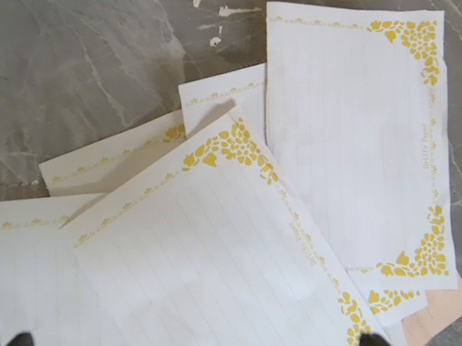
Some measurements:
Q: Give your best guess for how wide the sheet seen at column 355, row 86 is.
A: Side to side, the width of the sheet seen at column 355, row 86 is about 100 millimeters.
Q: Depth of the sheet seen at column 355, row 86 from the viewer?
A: From where the picture was taken, the sheet seen at column 355, row 86 is about 225 millimeters away.
